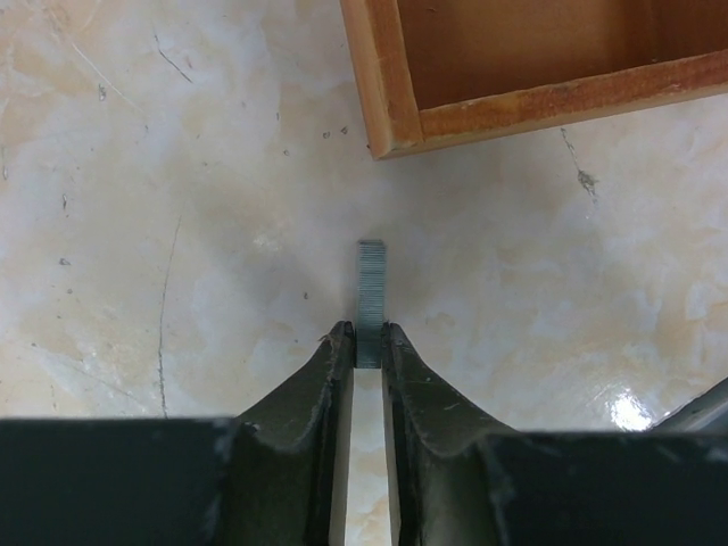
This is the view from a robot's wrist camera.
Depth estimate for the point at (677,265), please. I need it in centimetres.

15.7 centimetres.

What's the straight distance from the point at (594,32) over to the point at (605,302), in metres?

0.082 metres.

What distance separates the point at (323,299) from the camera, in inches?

6.0 inches.

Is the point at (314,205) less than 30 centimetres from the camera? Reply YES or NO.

YES.

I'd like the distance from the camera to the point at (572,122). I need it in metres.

0.143 metres.

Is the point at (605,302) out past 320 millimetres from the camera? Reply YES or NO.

NO.

